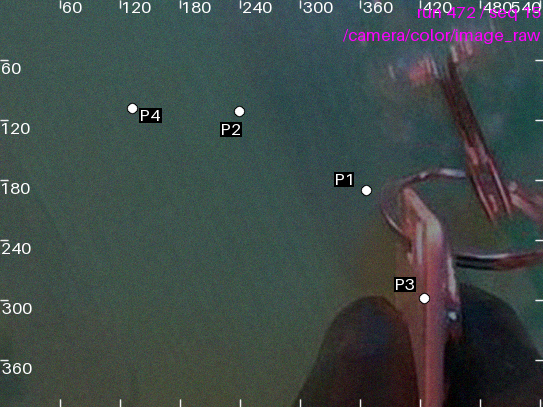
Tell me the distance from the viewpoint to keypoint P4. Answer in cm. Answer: From the viewpoint of this photo, keypoint P4 is 11.1 cm away.
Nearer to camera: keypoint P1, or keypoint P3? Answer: Checking keypoint P1 against keypoint P3, the one with less depth is keypoint P3.
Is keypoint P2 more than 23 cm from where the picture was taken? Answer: nope
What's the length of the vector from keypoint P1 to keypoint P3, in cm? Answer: Keypoint P1 and keypoint P3 are 2.7 cm apart.
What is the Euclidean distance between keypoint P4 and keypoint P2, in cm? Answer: The segment joining keypoint P4 and keypoint P2 has a length of 1.6 cm.
